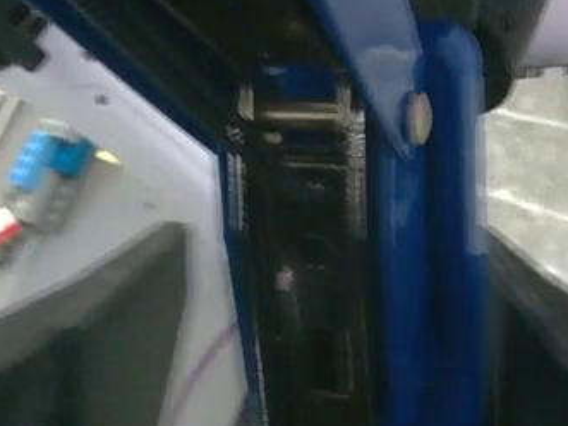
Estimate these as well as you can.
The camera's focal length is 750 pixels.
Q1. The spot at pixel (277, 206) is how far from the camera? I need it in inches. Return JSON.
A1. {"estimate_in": 3.7}

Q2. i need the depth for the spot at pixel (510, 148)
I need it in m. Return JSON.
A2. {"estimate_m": 0.616}

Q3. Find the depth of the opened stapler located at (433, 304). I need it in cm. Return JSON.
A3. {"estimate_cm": 10.7}

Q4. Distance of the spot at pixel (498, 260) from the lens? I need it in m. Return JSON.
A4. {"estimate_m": 0.115}

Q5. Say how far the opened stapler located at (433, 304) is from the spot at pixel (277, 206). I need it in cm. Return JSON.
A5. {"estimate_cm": 2.9}

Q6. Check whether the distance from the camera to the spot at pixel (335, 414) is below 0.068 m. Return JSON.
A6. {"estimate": false}

